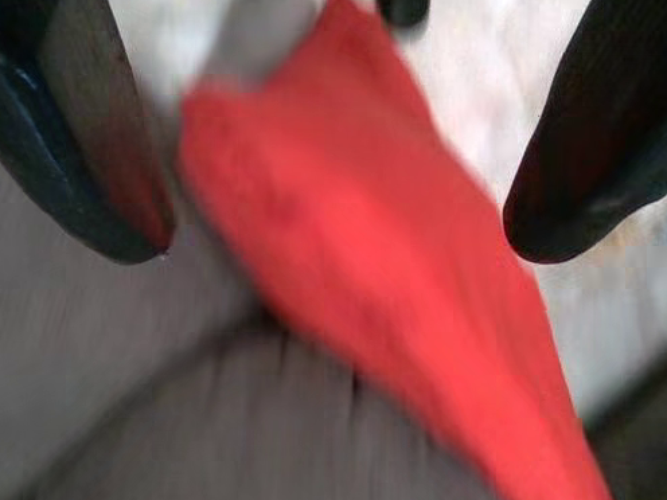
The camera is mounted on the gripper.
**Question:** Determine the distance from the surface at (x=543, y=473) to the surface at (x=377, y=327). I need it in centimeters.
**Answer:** approx. 11.6 centimeters

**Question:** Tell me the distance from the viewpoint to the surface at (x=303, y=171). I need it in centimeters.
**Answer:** approx. 18.0 centimeters

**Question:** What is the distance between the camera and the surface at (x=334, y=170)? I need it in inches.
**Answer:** approx. 7.3 inches

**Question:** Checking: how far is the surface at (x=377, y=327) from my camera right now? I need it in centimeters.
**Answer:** approx. 20.5 centimeters

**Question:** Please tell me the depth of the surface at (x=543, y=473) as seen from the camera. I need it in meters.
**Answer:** approx. 0.243 meters

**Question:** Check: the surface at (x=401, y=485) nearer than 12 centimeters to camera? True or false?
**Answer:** false

